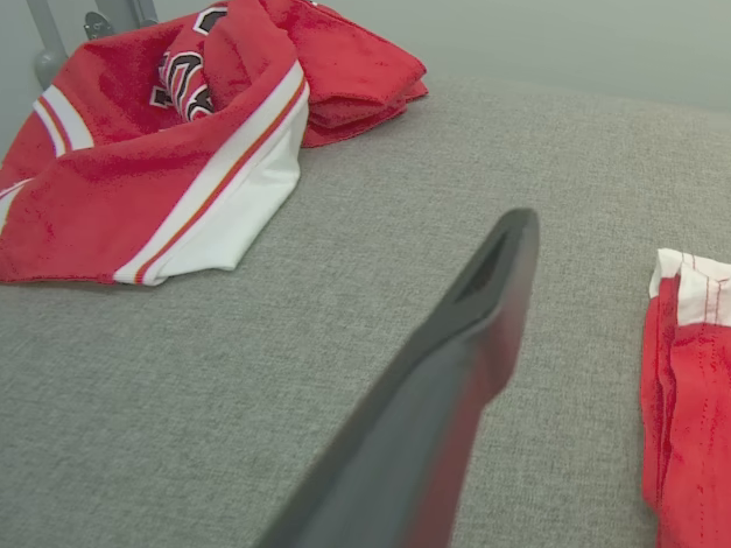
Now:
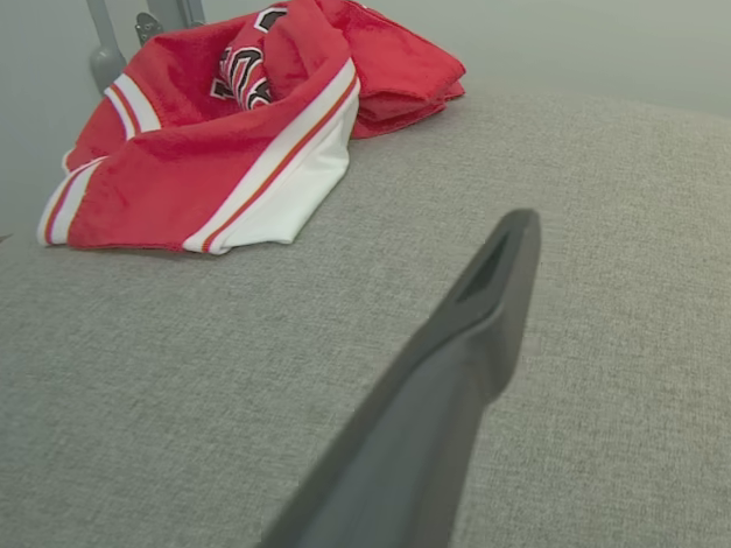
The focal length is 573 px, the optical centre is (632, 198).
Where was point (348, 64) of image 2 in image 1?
[294, 68]
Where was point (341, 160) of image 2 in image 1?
[290, 173]
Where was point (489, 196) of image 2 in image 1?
[452, 208]
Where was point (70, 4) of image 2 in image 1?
[9, 5]
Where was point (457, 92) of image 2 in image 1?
[419, 93]
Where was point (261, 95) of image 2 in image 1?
[202, 104]
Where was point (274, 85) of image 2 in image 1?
[216, 93]
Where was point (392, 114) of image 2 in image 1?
[347, 120]
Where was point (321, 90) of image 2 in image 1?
[265, 97]
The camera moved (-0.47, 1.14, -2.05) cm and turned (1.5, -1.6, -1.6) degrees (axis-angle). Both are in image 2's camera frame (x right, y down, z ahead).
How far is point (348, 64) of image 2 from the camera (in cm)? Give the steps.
Match in image 1: (294, 68)
Lens distortion: small
Without the rotation = (294, 68) rotated by (-1.5, 1.6, 1.6) degrees = (321, 77)
Disparity in x = 321 − 348 = -27 px
Pixels from centre = 321 − 632 = -311 px
Depth = (focal length × move right − pixels from centre × move ahead) / disparity = (573 × (-0.47) − (-311) × (-2.05)) / (-27) = (-269.31 − 637.55) / (-27) = -906.86 / (-27) = 33.6 cm
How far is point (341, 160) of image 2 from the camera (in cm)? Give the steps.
Match in image 1: (290, 173)
Lens distortion: small
Without the rotation = (290, 173) rotated by (-1.5, 1.6, 1.6) degrees = (312, 179)
Disparity in x = 312 − 341 = -29 px
Pixels from centre = 312 − 632 = -320 px
Depth = (focal length × move right − pixels from centre × move ahead) / disparity = (573 × (-0.47) − (-320) × (-2.05)) / (-29) = (-269.31 − 656) / (-29) = -925.31 / (-29) = 31.9 cm
